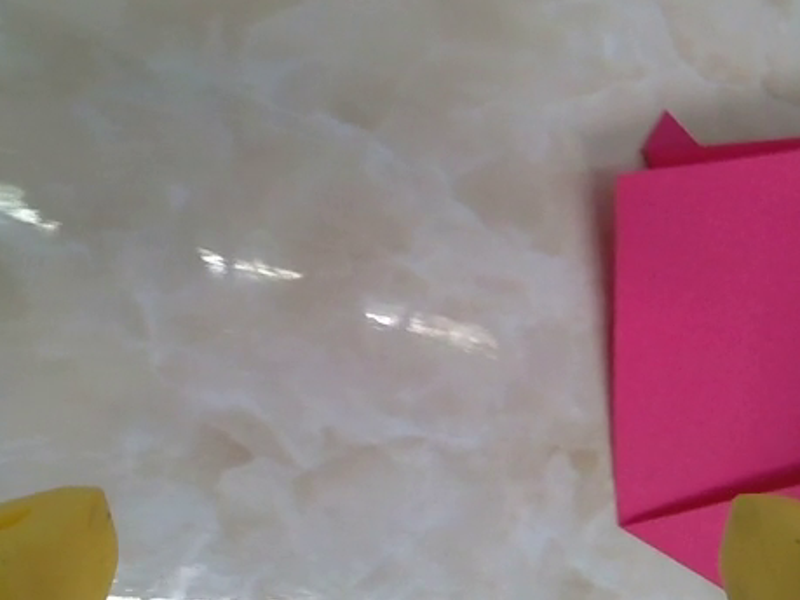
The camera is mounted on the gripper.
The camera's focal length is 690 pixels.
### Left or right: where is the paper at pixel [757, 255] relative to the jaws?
Hmm, right.

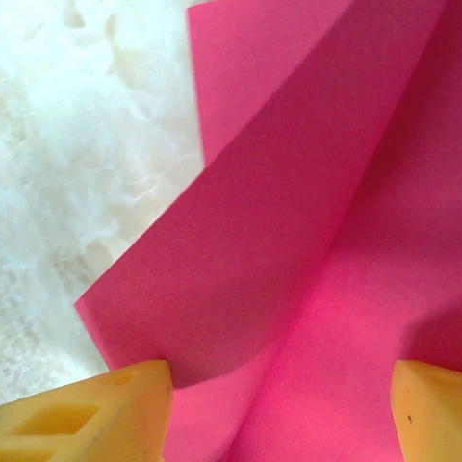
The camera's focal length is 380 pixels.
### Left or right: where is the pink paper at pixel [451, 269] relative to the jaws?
Hmm, right.

